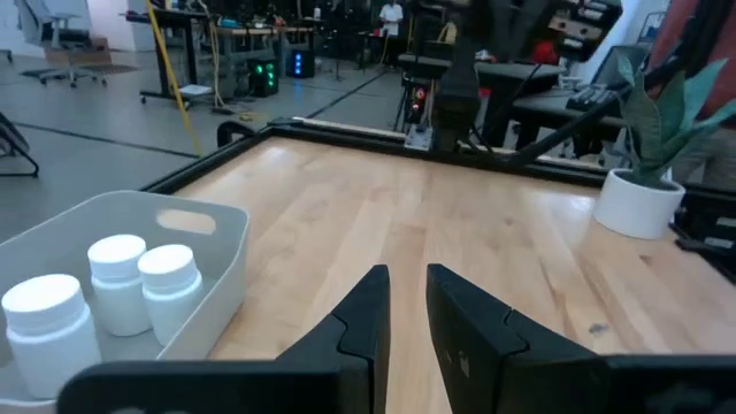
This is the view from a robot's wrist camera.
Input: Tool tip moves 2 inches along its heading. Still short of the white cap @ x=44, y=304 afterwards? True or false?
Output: true
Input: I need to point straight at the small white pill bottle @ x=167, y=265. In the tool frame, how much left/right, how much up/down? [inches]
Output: The gripper should go 6.1 inches left and 2.8 inches down.
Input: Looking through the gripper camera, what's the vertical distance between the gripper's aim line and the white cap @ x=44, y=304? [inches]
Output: Move 2.7 inches down.
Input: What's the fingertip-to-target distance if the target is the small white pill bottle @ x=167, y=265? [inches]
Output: Around 8.6 inches, I'd say.
